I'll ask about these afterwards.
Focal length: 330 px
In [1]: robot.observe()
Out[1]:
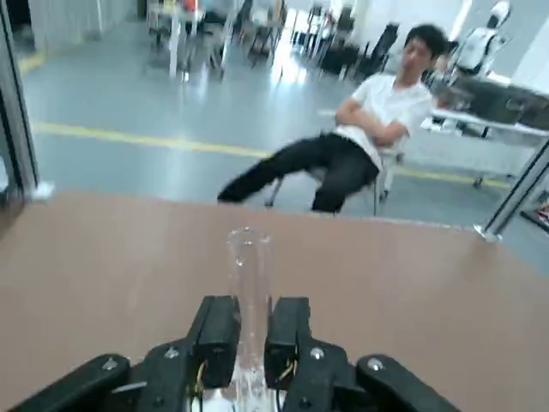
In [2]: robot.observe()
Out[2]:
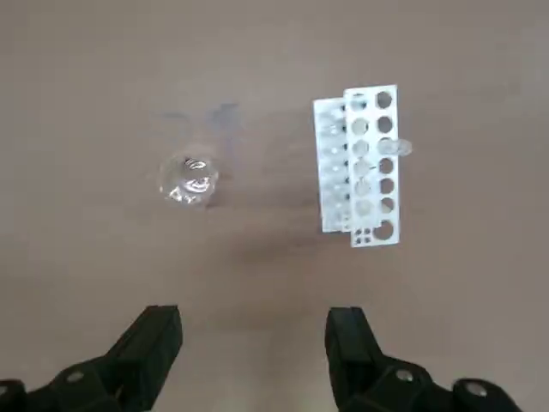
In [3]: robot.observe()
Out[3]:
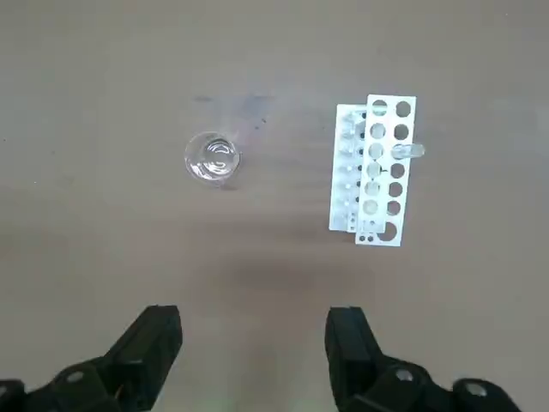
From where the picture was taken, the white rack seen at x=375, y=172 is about 0.49 metres away.
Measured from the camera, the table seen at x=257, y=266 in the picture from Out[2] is 0.58 metres away.
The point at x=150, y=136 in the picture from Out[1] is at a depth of 2.77 metres.
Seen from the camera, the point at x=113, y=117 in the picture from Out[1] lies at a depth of 2.90 metres.
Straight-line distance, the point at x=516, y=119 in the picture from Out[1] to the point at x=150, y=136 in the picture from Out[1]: 2.82 metres.
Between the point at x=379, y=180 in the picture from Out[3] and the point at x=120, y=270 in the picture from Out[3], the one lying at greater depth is the point at x=120, y=270 in the picture from Out[3].
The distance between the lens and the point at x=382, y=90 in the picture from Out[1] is 1.79 metres.
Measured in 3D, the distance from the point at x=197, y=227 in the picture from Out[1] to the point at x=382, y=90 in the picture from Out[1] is 1.50 metres.
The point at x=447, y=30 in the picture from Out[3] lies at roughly 0.55 metres from the camera.
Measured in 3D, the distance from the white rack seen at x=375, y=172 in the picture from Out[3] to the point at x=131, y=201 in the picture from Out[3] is 0.42 metres.
